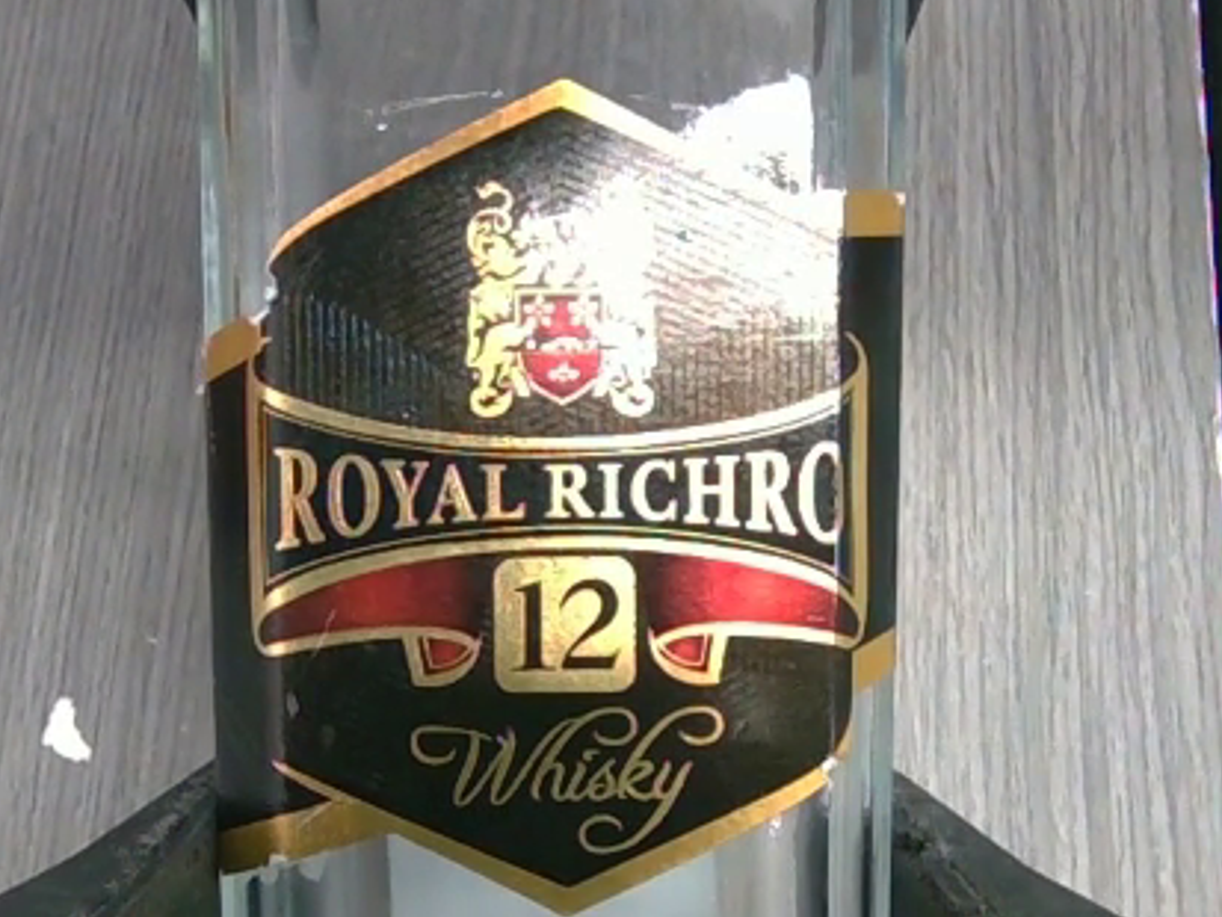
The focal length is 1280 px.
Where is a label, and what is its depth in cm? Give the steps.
Pixel: (551, 397)
Edge pixels: (542, 900), (559, 83)
Apparent size = √((559 - 542)² + (900 - 83)²) = 817 px
Real size ≈ 6.8 cm
Distance from the camera = focal length × real size / apparent size = 1280 × 6.8 / 817 = 10.7 cm
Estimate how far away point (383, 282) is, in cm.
10.7
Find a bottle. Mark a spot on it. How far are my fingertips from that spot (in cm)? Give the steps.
Where the fingertips would meet: at (552, 795), depth ≈ 14.9 cm
Bottle: at (551, 122), depth ≈ 10.6 cm
Ahead = object depth - fingertip depth = 10.6 - 14.9 = -4.3 cm
Right of the fingertips ≈ 0.1 cm
Down from the fingertips ≈ -6.1 cm
Straight-line distance = √(ahead² + right² + down²) = √((-4.3)² + 0.1² + (-6.1)²) = 7.5 cm
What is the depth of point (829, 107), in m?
0.109
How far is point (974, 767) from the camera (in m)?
0.207
